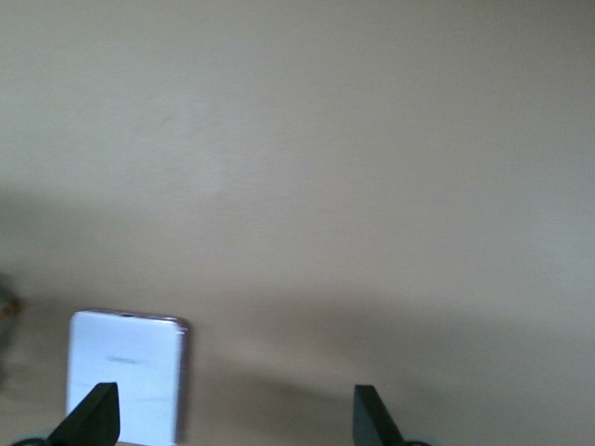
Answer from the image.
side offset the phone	2.9 inches to the left
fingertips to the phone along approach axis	3.6 inches
